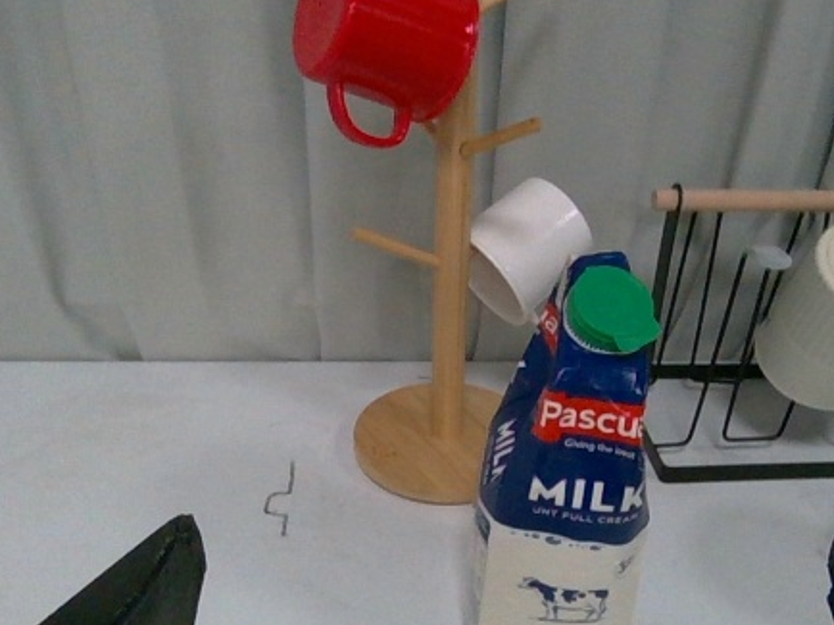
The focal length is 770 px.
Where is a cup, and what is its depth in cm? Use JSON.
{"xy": [387, 25], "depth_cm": 34.8}
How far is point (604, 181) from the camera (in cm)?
52.8
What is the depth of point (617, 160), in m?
0.52
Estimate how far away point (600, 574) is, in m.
0.31
